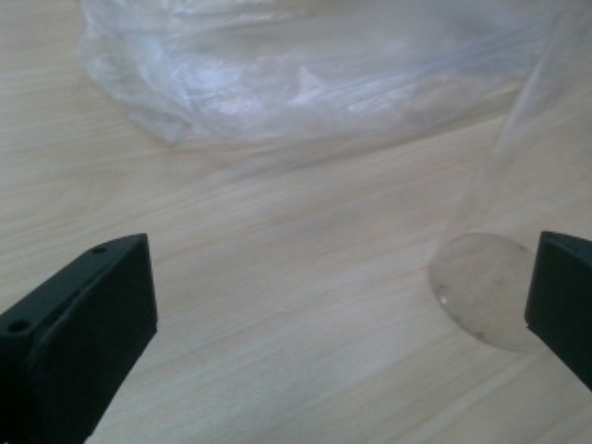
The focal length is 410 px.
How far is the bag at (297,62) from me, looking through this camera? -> 29.7 centimeters
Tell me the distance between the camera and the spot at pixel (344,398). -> 15.1 centimeters
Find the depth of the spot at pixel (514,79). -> 30.9 centimeters
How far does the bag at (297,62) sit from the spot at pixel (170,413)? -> 24.5 centimeters
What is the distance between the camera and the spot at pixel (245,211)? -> 20.6 centimeters
